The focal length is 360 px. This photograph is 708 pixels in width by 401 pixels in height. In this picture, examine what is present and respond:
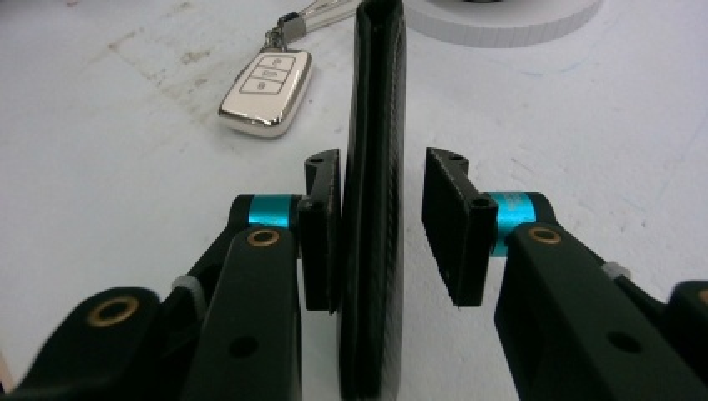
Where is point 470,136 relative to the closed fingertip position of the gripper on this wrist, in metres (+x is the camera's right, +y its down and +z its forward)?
(0.057, -0.042, 0.091)

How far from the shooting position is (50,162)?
22.3cm

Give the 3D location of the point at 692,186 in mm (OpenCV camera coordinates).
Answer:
(164, -7, 175)

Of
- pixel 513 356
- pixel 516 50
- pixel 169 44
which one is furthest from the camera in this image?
pixel 169 44

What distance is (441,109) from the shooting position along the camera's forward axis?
216 mm

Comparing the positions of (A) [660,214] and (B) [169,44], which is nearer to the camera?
(A) [660,214]

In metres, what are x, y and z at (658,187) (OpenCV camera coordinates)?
(0.149, -0.006, 0.176)

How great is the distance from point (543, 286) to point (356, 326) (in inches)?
1.69

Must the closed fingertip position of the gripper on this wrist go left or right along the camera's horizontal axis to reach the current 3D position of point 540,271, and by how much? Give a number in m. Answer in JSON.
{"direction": "right", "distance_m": 0.025}

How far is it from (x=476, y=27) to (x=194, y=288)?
23.9 cm

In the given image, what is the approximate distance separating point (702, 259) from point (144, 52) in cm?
35.9

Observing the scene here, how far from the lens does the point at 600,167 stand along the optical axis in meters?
0.18

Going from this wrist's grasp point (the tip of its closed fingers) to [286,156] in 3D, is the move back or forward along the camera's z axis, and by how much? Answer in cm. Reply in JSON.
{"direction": "forward", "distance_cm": 9.6}

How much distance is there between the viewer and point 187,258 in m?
0.18

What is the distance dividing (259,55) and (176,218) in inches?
4.42

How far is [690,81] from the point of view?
21.2 centimetres

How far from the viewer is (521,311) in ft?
0.23

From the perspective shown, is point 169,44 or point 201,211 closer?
point 201,211

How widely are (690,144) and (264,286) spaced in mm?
233

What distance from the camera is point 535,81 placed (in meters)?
0.22

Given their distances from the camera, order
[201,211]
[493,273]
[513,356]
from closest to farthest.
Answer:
[513,356] → [493,273] → [201,211]

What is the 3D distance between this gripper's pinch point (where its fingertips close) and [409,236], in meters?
0.07

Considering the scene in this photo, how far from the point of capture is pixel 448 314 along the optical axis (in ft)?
0.51

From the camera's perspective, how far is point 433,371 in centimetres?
14.3

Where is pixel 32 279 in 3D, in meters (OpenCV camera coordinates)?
(-0.162, 0.040, 0.182)

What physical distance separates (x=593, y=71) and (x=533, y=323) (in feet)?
0.72

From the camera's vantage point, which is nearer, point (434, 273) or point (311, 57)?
point (434, 273)
